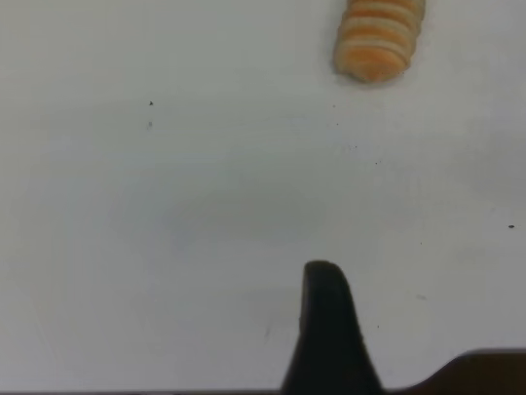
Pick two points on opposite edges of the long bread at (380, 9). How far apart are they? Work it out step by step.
Real size ~ 6.6 cm
Endpoints: (347, 1), (422, 20)
Size in pixels = sqrt((422 - 347)**2 + (20 - 1)**2) = 77 px
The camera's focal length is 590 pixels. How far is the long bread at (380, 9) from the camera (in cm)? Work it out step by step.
Depth = focal length * real size / size in pixels = 590 * 6.6 / 77 = 50.6 cm
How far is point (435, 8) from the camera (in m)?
0.547
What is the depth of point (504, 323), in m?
0.416
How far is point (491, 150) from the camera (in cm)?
47.8
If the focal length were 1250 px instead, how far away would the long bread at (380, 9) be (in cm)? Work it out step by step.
Depth = focal length * real size / size in pixels = 1250 * 6.6 / 77 = 107.1 cm
